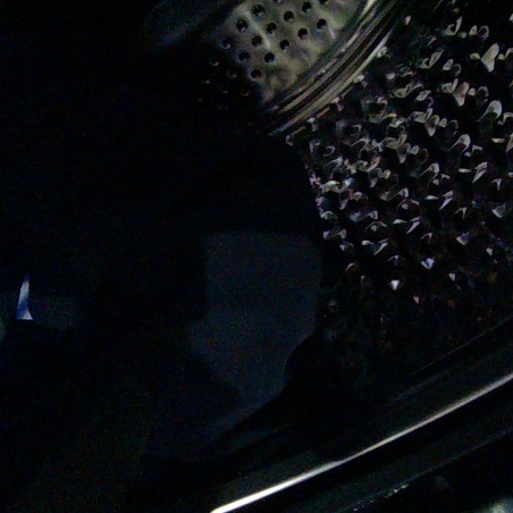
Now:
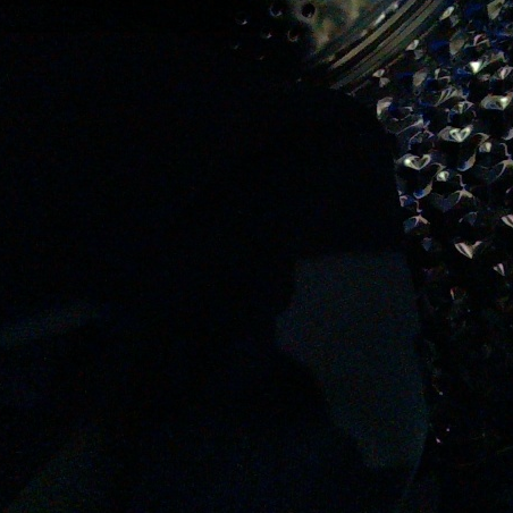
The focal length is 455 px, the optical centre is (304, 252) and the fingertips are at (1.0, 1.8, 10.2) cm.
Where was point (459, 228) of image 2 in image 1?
[366, 233]
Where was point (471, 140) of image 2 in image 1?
[375, 170]
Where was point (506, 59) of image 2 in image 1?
[397, 112]
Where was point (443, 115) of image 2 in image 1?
[356, 152]
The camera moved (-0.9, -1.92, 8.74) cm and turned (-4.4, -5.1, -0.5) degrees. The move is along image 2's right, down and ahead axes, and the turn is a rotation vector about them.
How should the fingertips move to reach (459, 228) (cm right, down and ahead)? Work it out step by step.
Same point in image 1: (366, 233)
Lens distortion: small
With the camera's turn undone = (366, 233) rotated by (4.4, 5.1, 0.5) degrees = (409, 198)
Disparity in x = 409 − 459 = -50 px
Pixels from centre = 409 − 304 = 105 px
Depth = (focal length × move right − pixels from centre × move ahead) ÷ disparity = (455 × (-0.9) − 105 × 8.74) ÷ (-50) = (-409.5 − 917.7) ÷ (-50) = -1327.2 ÷ (-50) = 26.5 cm
Right of the camera = (x − centre x) × depth ÷ focal length = (459 − 304) × 26.5 ÷ 455 = 9.0 cm
Down from the camera = (y − centre y) × depth ÷ focal length = (228 − 252) × 26.5 ÷ 455 = -1.4 cm
Offset = (right, down, depth) − fingertips = (9.0, -1.4, 26.5) − (1.0, 1.8, 10.2) = (8.0, -3.2, 16.3) cm
Between the fingers? no
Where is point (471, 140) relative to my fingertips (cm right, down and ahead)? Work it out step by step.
Same point in image 1: (375, 170)
Lens distortion: small
With the camera's turn undone = (375, 170) rotated by (4.4, 5.1, 0.5) degrees = (420, 132)
Disparity in x = 420 − 471 = -51 px
Pixels from centre = 420 − 304 = 116 px
Depth = (focal length × move right − pixels from centre × move ahead) ÷ disparity = (455 × (-0.9) − 116 × 8.74) ÷ (-51) = (-409.5 − 1013.84) ÷ (-51) = -1423.34 ÷ (-51) = 27.9 cm
Right of the camera = (x − centre x) × depth ÷ focal length = (471 − 304) × 27.9 ÷ 455 = 10.2 cm
Down from the camera = (y − centre y) × depth ÷ focal length = (140 − 252) × 27.9 ÷ 455 = -6.9 cm
Offset = (right, down, depth) − fingertips = (10.2, -6.9, 27.9) − (1.0, 1.8, 10.2) = (9.2, -8.7, 17.7) cm
Between the fingers? no
